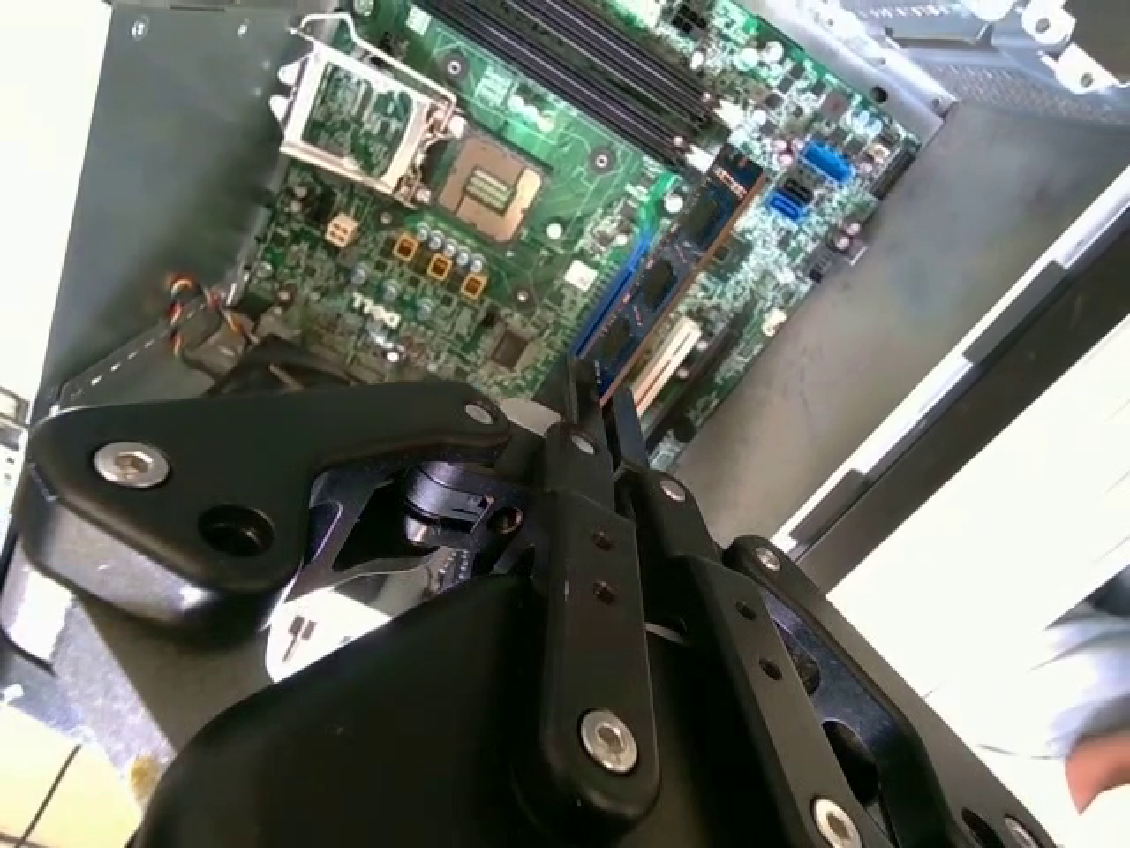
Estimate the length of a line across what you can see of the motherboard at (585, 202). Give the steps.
Actual size ≈ 25.7 cm
Endpoints: (276, 113), (830, 273)
Apparent size = √((830 - 276)² + (273 - 113)²) = 577 px
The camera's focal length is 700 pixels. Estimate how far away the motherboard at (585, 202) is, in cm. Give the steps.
Depth = focal length × actual size / apparent size = 700 × 25.7 / 577 = 31.2 cm
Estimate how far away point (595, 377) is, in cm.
15.7
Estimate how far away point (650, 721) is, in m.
0.068
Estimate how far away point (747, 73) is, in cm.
29.5
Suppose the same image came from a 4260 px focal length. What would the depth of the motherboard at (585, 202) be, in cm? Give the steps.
Depth = focal length × actual size / apparent size = 4260 × 25.7 / 577 = 189.7 cm
